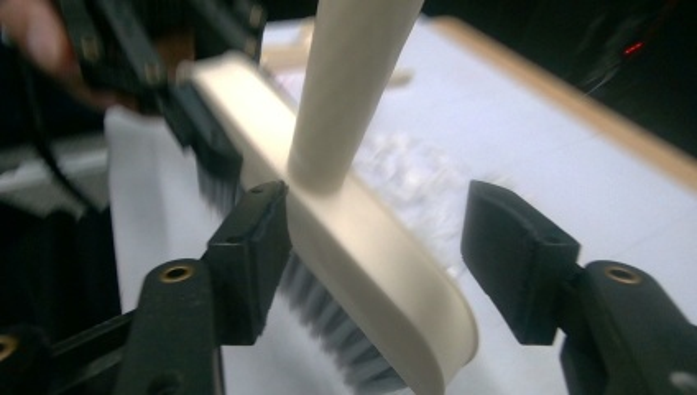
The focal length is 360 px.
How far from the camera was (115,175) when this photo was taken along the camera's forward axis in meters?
0.31

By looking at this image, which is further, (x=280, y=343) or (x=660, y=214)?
(x=660, y=214)

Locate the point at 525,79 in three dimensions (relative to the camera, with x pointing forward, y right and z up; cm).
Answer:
(54.9, 27.4, 18.1)

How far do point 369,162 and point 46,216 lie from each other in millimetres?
326

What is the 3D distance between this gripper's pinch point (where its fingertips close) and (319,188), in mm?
21

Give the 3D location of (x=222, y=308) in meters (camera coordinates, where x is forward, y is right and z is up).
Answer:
(0.073, -0.026, -0.023)

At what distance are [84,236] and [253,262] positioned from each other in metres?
0.37

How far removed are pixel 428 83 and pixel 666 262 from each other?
32.3 cm

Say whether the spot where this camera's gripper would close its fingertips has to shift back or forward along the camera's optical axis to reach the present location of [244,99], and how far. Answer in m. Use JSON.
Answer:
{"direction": "forward", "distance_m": 0.026}

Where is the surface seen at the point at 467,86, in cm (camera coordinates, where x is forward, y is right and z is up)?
(48.7, 16.4, 15.1)

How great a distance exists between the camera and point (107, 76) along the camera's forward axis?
0.490 feet

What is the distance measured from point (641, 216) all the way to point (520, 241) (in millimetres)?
347

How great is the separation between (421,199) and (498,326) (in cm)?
12.2

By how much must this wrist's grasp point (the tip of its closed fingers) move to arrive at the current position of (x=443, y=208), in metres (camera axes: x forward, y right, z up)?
(0.204, 0.075, -0.003)

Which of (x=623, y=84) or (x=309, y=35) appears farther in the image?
(x=623, y=84)

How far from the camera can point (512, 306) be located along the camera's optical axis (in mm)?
81

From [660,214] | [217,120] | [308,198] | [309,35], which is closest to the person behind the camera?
[308,198]

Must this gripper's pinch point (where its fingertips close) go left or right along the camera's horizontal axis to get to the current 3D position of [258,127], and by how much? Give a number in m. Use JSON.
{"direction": "left", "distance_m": 0.040}

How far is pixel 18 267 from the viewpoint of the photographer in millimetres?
302

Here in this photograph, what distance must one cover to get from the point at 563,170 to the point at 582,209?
0.06 m

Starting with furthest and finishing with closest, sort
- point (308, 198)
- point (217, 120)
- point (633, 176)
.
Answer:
1. point (633, 176)
2. point (217, 120)
3. point (308, 198)

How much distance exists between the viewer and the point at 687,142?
4.548 ft

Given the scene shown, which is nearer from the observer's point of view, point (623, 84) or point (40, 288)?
point (40, 288)

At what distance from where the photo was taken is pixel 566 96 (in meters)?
0.53

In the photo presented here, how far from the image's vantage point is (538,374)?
0.22 m

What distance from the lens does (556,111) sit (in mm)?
469

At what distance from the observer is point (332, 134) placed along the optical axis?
0.09 metres
